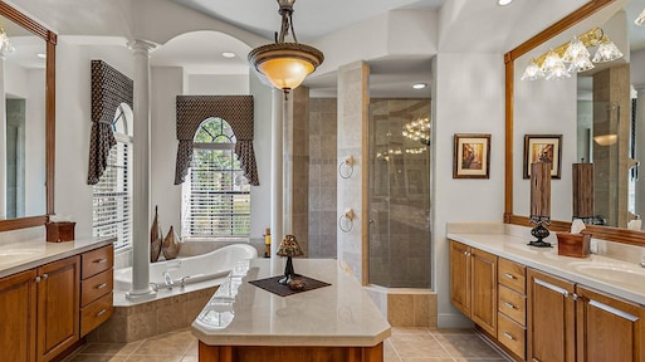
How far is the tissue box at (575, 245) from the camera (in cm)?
239.3
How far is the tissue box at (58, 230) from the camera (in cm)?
282.6
